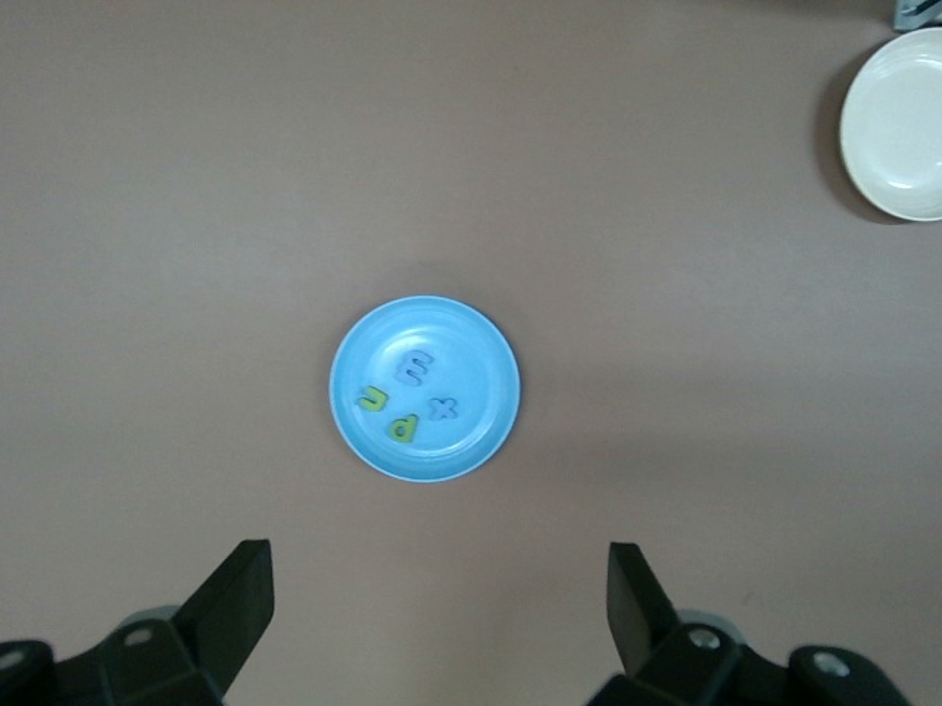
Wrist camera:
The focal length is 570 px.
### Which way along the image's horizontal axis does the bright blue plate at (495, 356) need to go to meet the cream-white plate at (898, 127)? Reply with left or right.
right

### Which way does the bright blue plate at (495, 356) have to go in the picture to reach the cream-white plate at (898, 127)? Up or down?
up

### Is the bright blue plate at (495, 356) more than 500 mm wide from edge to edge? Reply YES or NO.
NO

